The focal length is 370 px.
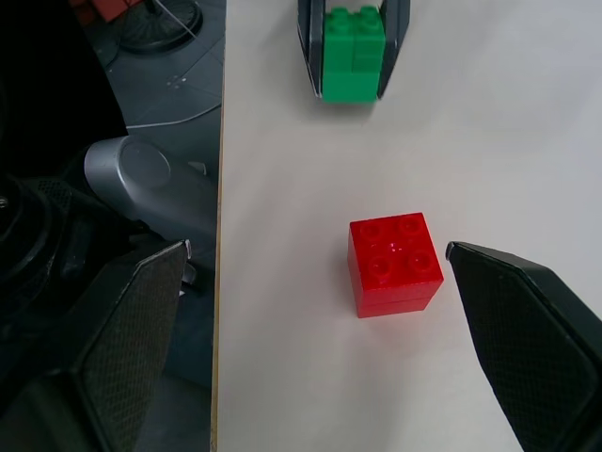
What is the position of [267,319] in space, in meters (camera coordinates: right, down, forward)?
(-0.013, 0.044, 0.172)

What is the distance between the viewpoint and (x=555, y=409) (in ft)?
0.200

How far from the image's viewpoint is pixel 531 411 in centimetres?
6.6

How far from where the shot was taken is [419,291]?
14.2 centimetres

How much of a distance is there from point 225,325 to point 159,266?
9.8cm

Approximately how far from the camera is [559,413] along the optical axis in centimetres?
6.0

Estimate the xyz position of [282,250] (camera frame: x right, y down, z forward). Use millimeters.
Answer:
(-7, 13, 191)

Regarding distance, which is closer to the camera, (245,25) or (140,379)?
(140,379)

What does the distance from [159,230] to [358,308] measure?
0.987 feet

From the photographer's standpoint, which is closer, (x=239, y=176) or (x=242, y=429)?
(x=242, y=429)

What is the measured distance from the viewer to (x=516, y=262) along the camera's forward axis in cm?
7.7

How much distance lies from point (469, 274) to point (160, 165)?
14.46 inches

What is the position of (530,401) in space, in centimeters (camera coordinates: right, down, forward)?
(4.3, 3.2, 6.7)

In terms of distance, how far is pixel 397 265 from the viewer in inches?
5.50

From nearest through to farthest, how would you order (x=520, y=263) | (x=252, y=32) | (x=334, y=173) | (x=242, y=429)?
(x=520, y=263), (x=242, y=429), (x=334, y=173), (x=252, y=32)

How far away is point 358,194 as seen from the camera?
0.670 ft

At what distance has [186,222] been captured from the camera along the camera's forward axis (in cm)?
41.6

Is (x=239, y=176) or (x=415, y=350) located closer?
(x=415, y=350)

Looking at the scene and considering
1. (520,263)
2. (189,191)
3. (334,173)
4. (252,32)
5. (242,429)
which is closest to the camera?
(520,263)

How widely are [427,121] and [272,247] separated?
0.406 feet

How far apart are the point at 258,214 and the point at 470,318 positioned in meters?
0.134

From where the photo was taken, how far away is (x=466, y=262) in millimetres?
93

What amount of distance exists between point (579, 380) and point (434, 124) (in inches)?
7.55
